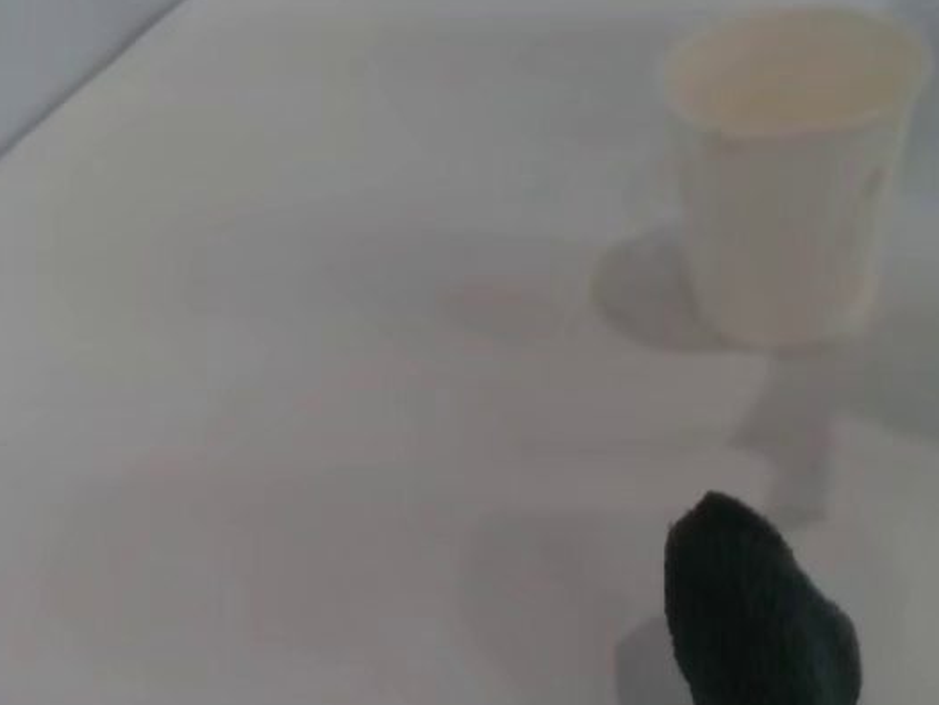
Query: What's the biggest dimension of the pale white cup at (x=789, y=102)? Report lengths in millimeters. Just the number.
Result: 95
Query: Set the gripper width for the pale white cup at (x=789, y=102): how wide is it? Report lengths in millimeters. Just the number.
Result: 57
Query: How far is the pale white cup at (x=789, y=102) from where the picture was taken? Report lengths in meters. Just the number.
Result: 0.320
